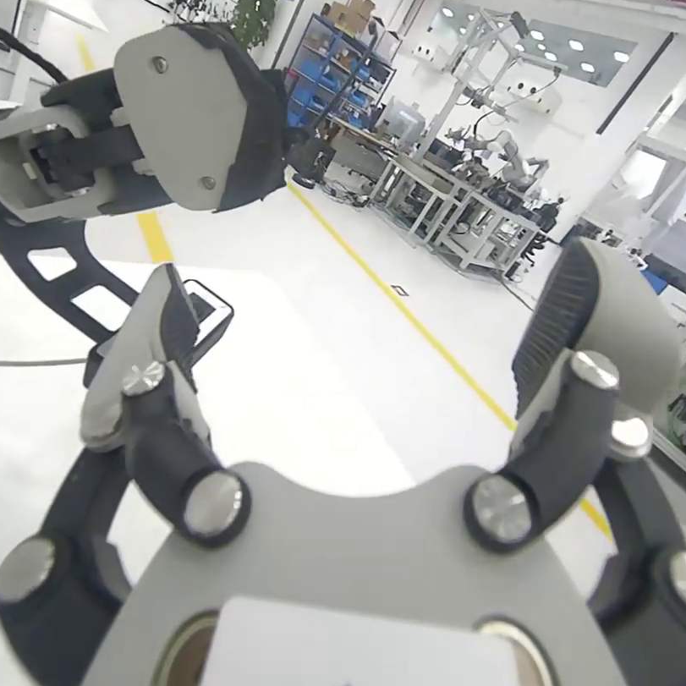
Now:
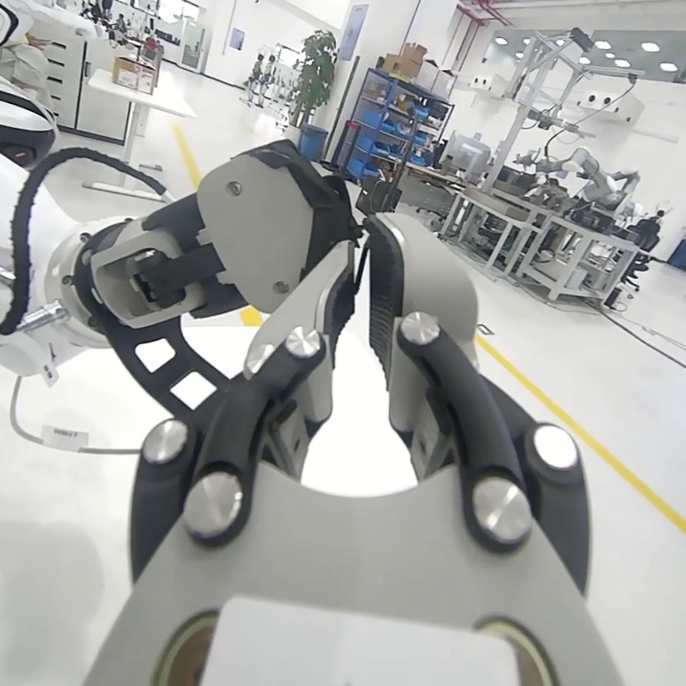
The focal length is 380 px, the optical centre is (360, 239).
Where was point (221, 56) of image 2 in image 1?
out of view
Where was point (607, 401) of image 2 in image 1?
[496, 357]
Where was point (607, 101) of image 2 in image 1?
[533, 90]
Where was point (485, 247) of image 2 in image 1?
[409, 215]
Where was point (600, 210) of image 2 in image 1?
[513, 191]
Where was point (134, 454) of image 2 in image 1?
[19, 379]
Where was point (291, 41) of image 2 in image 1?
out of view
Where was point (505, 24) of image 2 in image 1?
out of view
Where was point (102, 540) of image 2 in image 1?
out of view
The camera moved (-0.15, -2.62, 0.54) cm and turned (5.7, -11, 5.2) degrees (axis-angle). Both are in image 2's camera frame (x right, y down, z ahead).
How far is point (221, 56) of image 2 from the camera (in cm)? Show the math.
In image 1: out of view, so can't triangulate
Depth by eye ≈ 641.0 cm
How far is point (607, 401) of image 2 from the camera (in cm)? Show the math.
In image 1: (496, 357)
Lens distortion: small
Without the rotation = (496, 357) rotated by (-5.7, 11, -5.2) degrees = (607, 396)
Shift in y = 396 - 401 = -5 px, too small to triangulate
Depth by eye ≈ 235.4 cm
